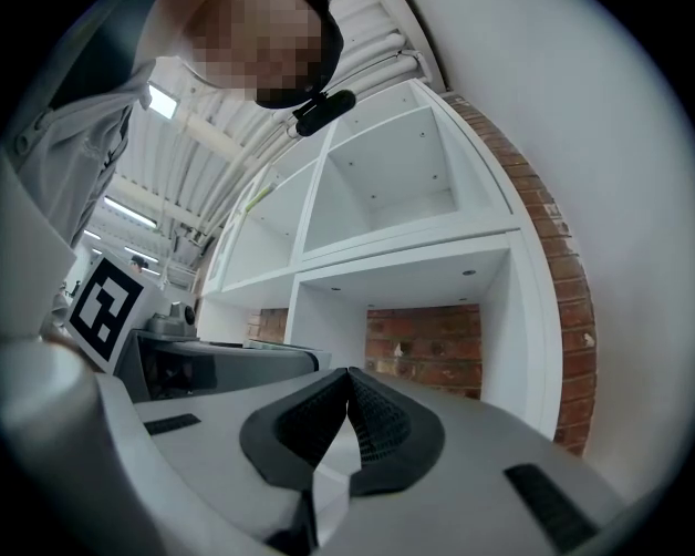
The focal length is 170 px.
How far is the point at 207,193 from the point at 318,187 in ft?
9.023

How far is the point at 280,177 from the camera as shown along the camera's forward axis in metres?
0.714

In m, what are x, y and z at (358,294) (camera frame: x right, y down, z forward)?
(0.018, 0.027, 0.279)

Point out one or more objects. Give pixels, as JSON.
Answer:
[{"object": "strip light", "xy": [162, 102]}, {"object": "ceiling", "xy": [206, 152]}]

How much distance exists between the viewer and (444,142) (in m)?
0.248

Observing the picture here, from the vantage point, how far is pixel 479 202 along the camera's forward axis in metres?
0.161

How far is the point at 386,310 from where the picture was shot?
0.469 metres

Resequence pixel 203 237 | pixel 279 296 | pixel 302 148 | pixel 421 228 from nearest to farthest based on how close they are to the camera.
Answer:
pixel 421 228, pixel 279 296, pixel 302 148, pixel 203 237

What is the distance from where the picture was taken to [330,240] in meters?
0.318

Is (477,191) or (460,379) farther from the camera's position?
(460,379)

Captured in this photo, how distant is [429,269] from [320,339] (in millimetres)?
194

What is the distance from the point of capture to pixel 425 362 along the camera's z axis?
0.362 meters

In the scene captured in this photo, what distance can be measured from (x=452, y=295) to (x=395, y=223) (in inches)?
11.24

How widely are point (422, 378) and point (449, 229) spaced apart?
370mm

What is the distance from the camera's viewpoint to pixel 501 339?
15.1 centimetres

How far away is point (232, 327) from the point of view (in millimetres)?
700

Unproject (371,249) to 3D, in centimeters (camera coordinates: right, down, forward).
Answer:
(2.7, -3.2, 18.5)

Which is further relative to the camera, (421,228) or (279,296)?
(279,296)
